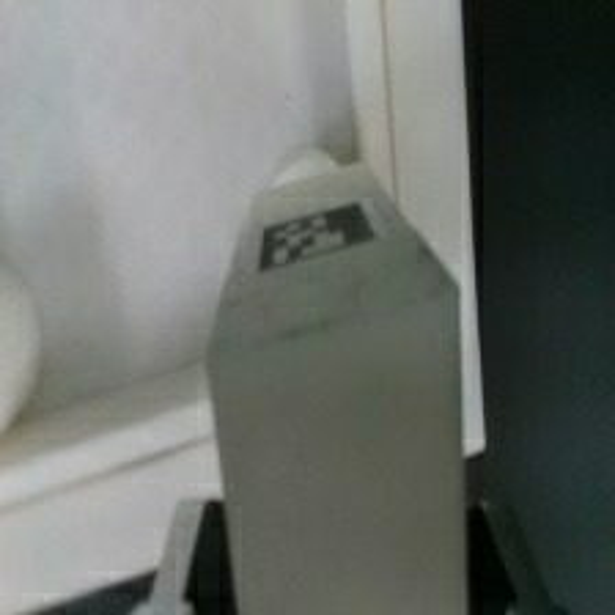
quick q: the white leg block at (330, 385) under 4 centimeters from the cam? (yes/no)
No
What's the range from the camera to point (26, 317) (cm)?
15.0 centimeters
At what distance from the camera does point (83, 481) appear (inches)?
5.5 inches
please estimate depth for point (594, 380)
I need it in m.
0.167 meters
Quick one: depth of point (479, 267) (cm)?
15.9 centimeters
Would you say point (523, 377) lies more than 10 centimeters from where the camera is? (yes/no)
Yes
